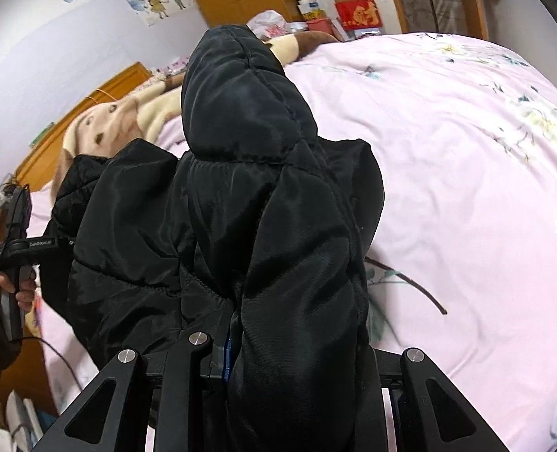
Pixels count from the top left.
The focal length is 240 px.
Estimate how far from the lens the spot at pixel (124, 69) is.
A: 44.0 in
B: 10.1 in
C: 21.1 in
A
Work out how much farther the spot at pixel (174, 44) lies from the camera than the spot at pixel (422, 165) does.
A: 25.6 in
B: 86.1 in
C: 46.9 in
C
What depth does the camera see the spot at pixel (262, 252) at?
A: 5.5 in
B: 18.7 in
C: 10.1 in
D: 3.0 in
D
Estimate the real-world distance between the spot at pixel (262, 252) and the spot at pixel (124, 69).
A: 23.4 in
B: 41.2 in
C: 72.5 in
C
